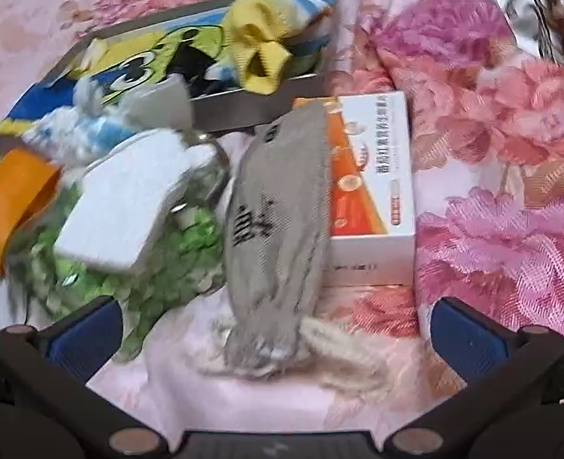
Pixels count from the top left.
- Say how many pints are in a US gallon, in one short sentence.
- There are 8 pints in a US gallon.
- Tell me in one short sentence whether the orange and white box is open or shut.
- The orange and white box looks shut.
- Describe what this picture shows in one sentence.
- A gripper's open jaws face a grey cloth item with dark markings, an orange and white box, a white block-like object on green material and a tray with a cartoon design, all on pink floral fabric.
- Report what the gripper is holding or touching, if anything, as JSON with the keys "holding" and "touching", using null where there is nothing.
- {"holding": null, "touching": null}
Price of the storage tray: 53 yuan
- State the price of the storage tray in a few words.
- 53 yuan
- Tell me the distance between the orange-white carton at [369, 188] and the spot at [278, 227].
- 2.3 in.
